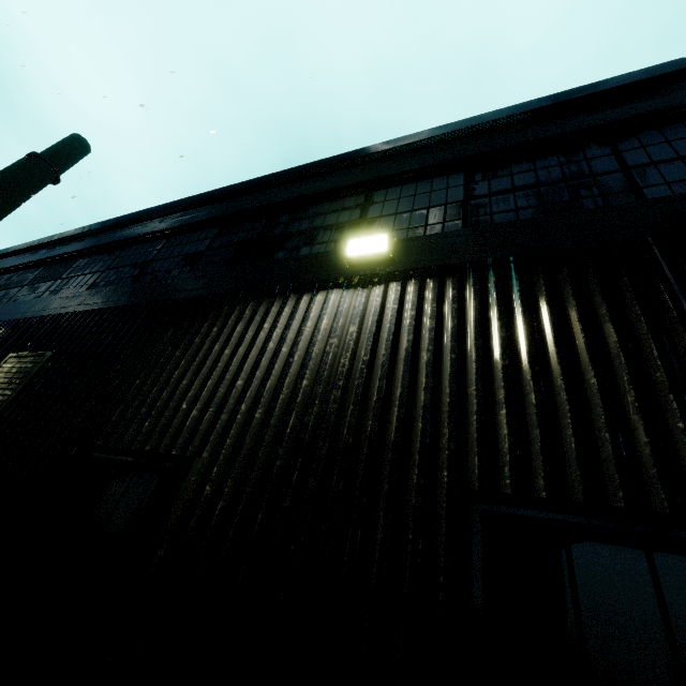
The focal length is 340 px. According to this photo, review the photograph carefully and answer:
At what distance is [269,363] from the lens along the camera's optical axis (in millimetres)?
3064

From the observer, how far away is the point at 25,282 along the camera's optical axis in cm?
756

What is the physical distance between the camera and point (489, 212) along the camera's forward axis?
3600 mm

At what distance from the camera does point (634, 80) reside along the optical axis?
12.3 feet

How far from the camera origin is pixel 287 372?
2.92 meters

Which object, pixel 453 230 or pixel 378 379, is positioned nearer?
pixel 378 379

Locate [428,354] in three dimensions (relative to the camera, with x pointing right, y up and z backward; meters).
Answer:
(0.63, -0.08, -2.55)

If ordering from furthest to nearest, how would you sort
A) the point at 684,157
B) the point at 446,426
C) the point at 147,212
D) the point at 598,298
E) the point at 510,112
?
the point at 147,212
the point at 510,112
the point at 684,157
the point at 598,298
the point at 446,426

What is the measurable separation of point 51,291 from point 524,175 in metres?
8.19

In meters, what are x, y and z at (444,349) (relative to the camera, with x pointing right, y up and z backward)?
(0.75, -0.05, -2.53)

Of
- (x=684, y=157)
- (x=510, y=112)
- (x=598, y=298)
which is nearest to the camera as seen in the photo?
(x=598, y=298)

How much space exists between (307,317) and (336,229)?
170 cm

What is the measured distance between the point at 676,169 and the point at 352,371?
345cm

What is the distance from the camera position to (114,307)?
489 cm

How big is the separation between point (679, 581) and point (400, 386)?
5.28 feet

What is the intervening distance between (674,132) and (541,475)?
154 inches

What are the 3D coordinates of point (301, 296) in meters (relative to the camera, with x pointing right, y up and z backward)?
(-0.43, 0.48, -3.54)

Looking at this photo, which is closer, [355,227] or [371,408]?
[371,408]

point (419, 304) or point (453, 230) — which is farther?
point (453, 230)

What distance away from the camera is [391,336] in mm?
2785

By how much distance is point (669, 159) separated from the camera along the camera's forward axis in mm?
3197

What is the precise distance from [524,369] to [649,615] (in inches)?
49.6

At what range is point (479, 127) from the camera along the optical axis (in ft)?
14.4
